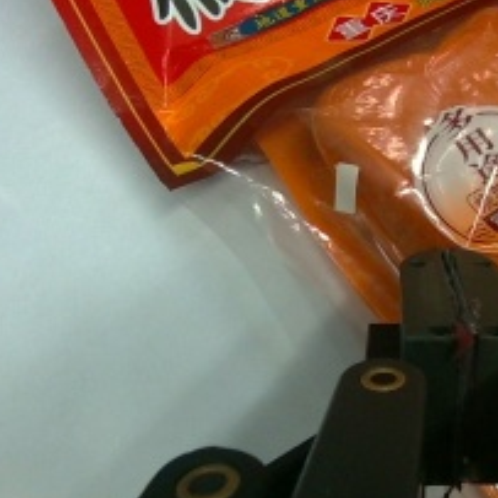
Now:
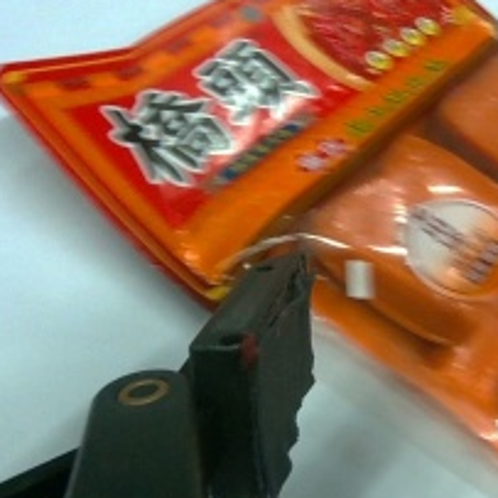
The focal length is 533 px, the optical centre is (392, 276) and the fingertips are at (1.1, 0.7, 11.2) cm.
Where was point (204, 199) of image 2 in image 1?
[208, 54]
